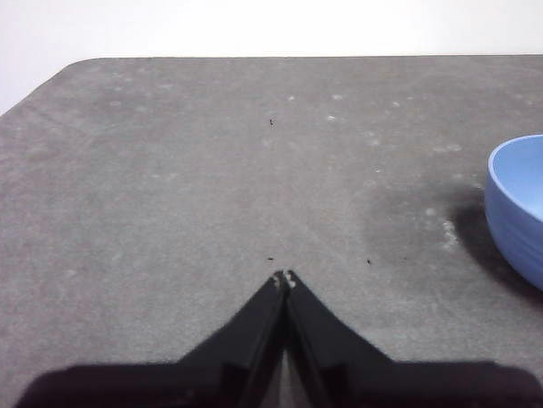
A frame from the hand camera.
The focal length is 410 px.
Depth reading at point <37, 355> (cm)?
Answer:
24.4 cm.
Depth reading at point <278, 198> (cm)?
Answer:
37.3 cm.
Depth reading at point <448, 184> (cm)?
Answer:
38.8 cm.
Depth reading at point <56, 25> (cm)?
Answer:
71.6 cm.
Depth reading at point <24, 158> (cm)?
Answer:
44.2 cm.
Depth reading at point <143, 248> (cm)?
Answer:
32.0 cm.
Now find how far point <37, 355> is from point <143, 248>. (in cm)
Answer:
10.0 cm.
